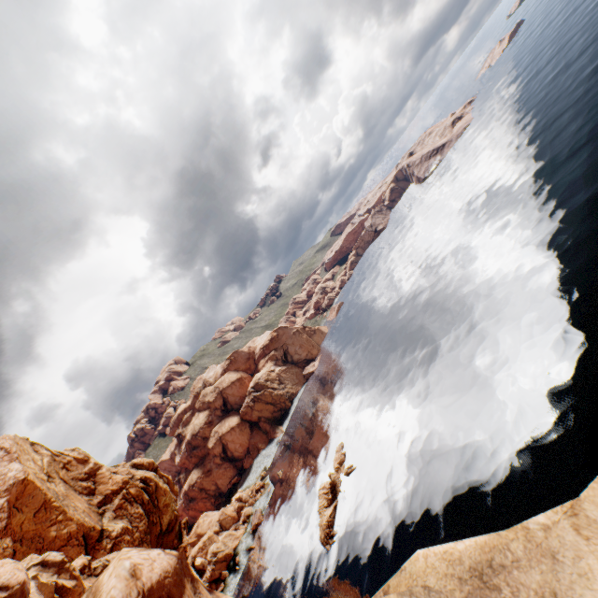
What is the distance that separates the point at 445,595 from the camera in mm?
4191

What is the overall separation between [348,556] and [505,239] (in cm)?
5542

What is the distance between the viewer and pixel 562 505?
420 cm

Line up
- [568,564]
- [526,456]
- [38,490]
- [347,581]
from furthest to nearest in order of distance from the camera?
[347,581] > [38,490] > [526,456] > [568,564]

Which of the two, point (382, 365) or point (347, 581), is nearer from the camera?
point (347, 581)

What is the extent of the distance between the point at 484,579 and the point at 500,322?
4547 cm

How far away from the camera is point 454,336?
160ft

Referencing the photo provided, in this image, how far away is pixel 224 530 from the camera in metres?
73.8

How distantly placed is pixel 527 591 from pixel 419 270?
81.0 m

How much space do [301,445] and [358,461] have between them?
2952cm

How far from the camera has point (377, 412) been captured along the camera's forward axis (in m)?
55.4

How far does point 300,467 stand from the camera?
70.0 meters

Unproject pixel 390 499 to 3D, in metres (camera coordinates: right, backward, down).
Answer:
(12.18, -39.97, 26.79)

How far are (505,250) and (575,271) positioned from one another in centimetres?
1541

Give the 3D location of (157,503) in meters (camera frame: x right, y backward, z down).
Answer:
(-20.70, -43.72, 29.85)

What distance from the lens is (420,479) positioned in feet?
123

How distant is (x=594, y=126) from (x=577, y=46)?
4862cm

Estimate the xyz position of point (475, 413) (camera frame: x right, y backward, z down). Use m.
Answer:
(21.39, -36.31, 13.90)

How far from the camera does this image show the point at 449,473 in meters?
34.4

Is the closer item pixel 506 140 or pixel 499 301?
pixel 499 301

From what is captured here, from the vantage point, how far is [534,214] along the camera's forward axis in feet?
163

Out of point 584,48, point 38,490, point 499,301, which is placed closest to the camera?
point 38,490

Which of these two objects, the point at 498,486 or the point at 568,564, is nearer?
the point at 568,564
